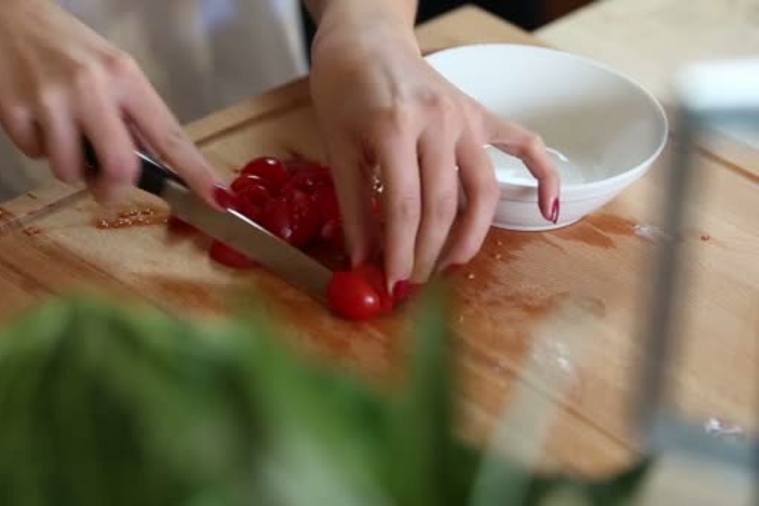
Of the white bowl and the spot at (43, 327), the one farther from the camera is the white bowl.
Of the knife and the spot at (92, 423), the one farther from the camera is the knife.
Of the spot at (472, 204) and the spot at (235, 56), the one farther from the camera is the spot at (235, 56).
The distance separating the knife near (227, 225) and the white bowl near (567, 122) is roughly 31 centimeters.
